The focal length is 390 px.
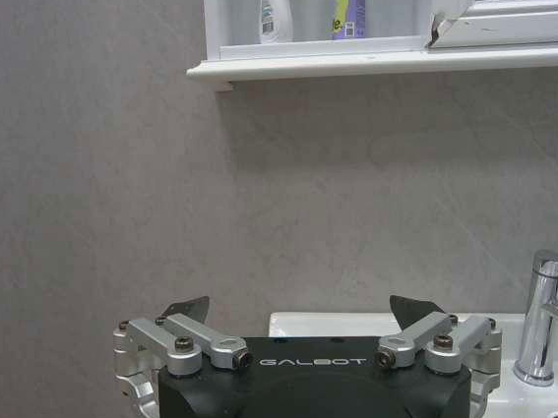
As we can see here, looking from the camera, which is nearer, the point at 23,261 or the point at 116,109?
the point at 116,109

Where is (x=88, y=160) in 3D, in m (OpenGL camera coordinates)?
(-0.322, 0.081, -0.652)

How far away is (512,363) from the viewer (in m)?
0.584

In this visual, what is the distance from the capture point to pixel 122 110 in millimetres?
631

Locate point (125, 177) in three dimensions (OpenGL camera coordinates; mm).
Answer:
(-258, 53, -650)

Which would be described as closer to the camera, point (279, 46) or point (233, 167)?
point (279, 46)

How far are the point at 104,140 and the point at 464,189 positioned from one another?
1.909 ft

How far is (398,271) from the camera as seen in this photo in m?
0.626

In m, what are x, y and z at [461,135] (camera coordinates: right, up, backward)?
(0.273, 0.111, -0.580)

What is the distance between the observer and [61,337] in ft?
2.350

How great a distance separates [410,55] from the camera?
1.515 ft

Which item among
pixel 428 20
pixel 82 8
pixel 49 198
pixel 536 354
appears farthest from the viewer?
pixel 49 198

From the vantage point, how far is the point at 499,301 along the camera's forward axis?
617mm

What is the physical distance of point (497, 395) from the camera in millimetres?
530

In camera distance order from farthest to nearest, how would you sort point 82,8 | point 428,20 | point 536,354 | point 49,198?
1. point 49,198
2. point 82,8
3. point 536,354
4. point 428,20

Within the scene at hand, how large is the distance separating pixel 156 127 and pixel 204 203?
0.144 meters

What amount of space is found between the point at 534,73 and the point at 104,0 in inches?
25.81

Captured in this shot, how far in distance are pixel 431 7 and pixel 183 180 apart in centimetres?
42.9

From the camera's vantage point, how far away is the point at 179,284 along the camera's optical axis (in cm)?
67.2

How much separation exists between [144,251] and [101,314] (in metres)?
0.151

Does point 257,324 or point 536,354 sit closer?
point 536,354

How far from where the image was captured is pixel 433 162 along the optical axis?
59.0cm

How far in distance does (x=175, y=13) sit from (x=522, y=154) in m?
0.567
